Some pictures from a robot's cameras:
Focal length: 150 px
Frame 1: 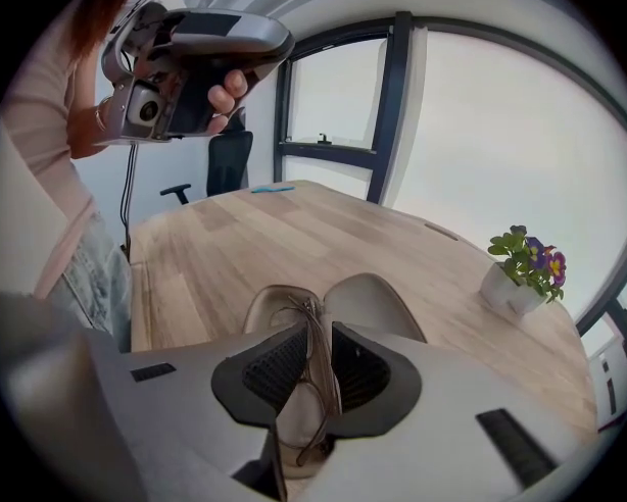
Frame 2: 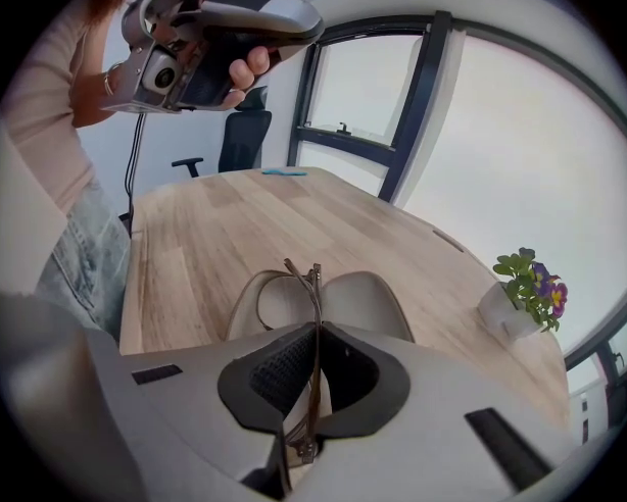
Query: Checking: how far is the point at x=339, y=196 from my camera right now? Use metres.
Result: 0.461 metres
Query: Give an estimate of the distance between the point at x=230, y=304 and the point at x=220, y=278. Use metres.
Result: 0.040 metres
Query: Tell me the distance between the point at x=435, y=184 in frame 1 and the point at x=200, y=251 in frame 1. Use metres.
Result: 0.982 metres
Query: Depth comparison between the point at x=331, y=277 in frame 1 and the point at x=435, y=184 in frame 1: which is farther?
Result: the point at x=435, y=184 in frame 1
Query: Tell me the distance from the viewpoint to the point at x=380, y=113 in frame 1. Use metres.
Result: 0.569 metres
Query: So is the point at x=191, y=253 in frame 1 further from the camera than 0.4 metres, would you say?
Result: no
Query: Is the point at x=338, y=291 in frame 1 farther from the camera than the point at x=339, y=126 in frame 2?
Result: no
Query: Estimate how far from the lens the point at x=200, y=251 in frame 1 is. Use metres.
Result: 0.249 metres
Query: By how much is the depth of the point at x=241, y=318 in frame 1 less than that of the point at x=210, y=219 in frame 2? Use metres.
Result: 0.102 metres
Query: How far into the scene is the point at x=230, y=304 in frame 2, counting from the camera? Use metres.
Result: 0.157 metres
